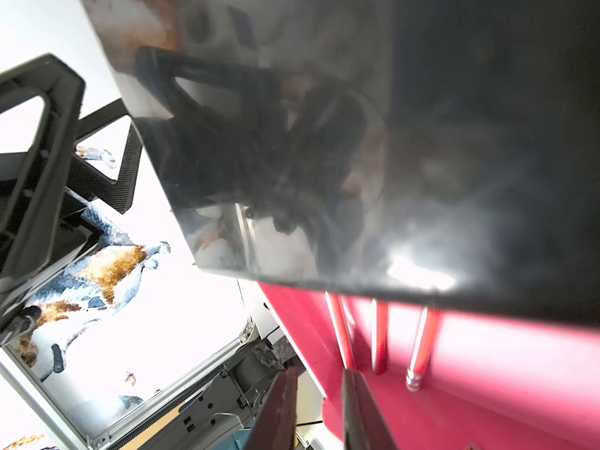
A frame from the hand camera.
What distance separates the surface at (142,345) from the camera? I need it in millimeters. Roughly is fine. Digits only.
682
How much distance separates the camera from the surface at (149,403)? I need it in millimeters. Roughly is fine. Digits only.
731
Which has the lower depth value, the surface at (171,387) or the surface at (60,153)?
surface at (60,153)
Which is further off, the surface at (299,336) or the surface at (12,417)?
surface at (12,417)
